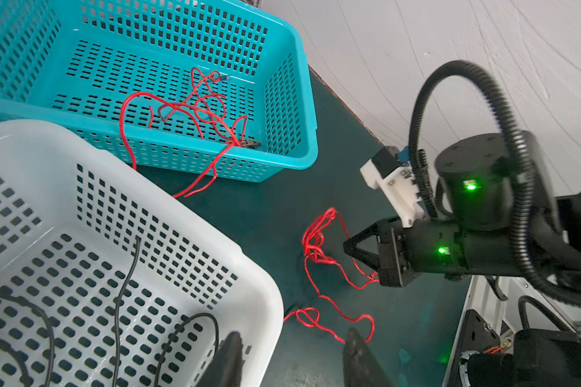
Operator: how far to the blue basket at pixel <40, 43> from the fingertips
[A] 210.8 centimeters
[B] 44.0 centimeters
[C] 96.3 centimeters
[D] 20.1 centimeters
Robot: B
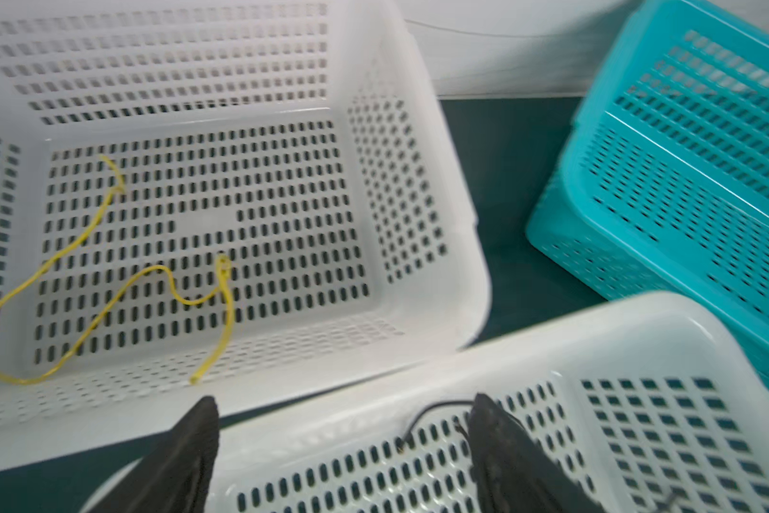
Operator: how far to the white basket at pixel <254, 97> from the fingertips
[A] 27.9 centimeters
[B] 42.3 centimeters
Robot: A
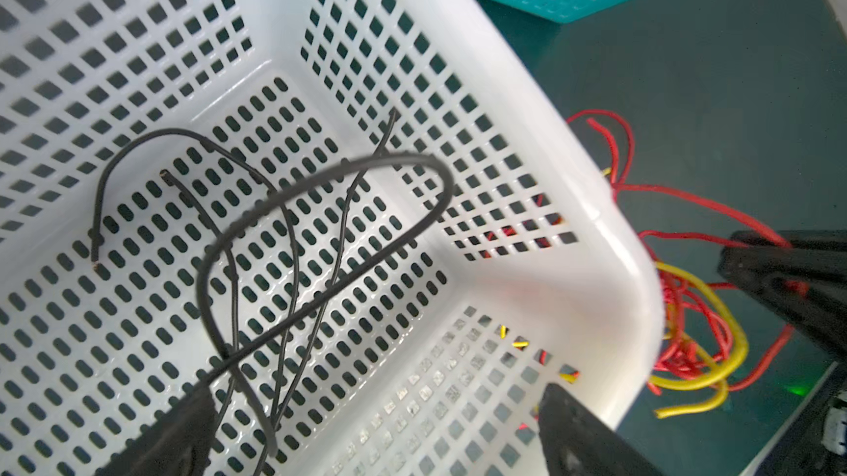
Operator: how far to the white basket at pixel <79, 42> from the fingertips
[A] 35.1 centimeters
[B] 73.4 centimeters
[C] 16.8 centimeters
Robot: C
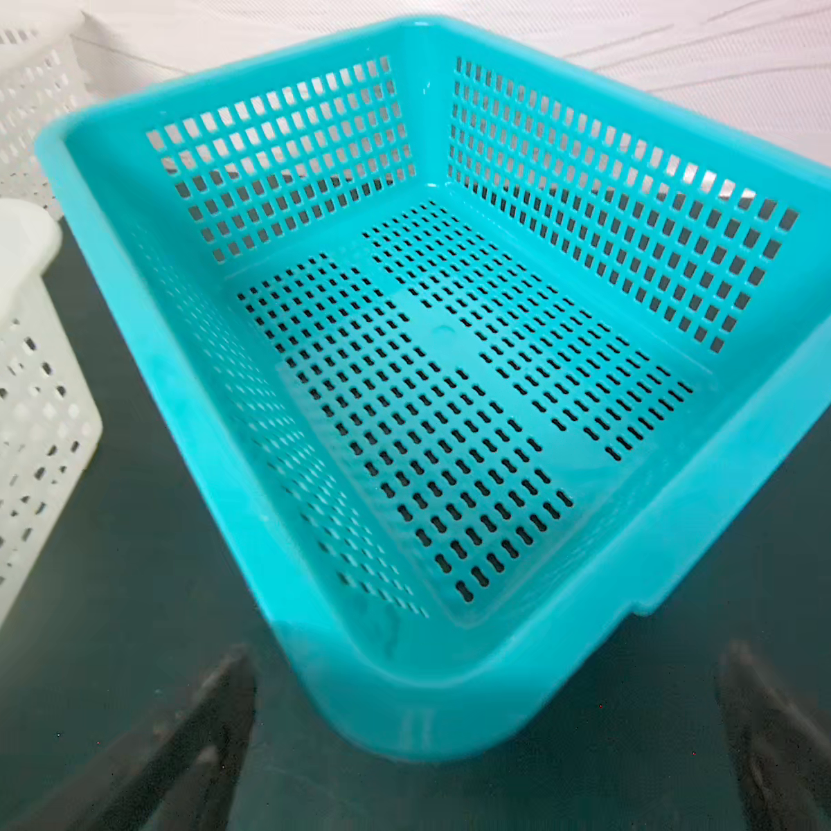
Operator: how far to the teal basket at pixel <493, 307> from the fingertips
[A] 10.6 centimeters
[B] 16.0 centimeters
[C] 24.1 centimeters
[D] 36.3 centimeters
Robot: C
